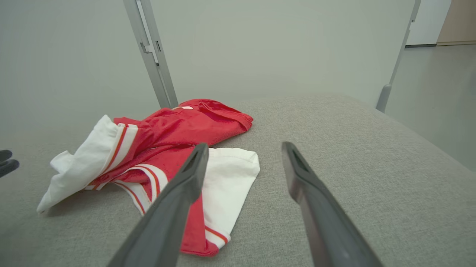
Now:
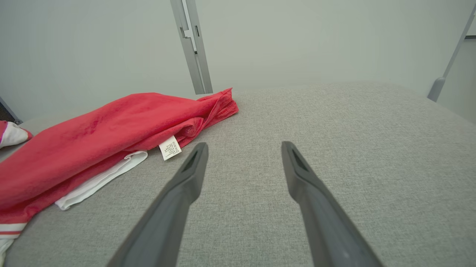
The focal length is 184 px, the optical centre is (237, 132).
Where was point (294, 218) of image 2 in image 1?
[240, 235]
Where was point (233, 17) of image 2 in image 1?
[194, 32]
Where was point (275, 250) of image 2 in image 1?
out of view
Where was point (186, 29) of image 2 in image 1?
[147, 44]
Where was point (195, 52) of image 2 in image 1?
[157, 64]
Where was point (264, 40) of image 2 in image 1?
[226, 54]
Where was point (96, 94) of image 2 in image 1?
[50, 111]
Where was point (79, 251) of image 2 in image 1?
out of view
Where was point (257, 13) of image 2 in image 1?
[217, 28]
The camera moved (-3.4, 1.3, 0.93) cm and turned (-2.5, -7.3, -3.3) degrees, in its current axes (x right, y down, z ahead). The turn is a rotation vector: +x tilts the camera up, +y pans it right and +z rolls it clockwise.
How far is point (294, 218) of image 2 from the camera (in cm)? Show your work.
In image 1: (240, 235)
Lens distortion: small
Without the rotation = (240, 235) rotated by (2.5, 7.3, 3.3) degrees = (258, 226)
Parallax in x = 258 − 294 = -36 px
Pixels from centre = 258 − 237 = 21 px
Depth = (focal length × move right − pixels from centre × move ahead) / parallax = (184 × (-3.4) − 21 × 0.93) / (-36) = (-625.6 − 19.53) / (-36) = -645.13 / (-36) = 17.9 cm
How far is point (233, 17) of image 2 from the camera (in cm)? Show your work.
In image 1: (194, 32)
Lens distortion: small
Without the rotation = (194, 32) rotated by (2.5, 7.3, 3.3) degrees = (223, 22)
Parallax in x = 223 − 233 = -10 px
Pixels from centre = 223 − 237 = -14 px
Depth = (focal length × move right − pixels from centre × move ahead) / parallax = (184 × (-3.4) − (-14) × 0.93) / (-10) = (-625.6 − (-13.02)) / (-10) = -612.58 / (-10) = 61.3 cm
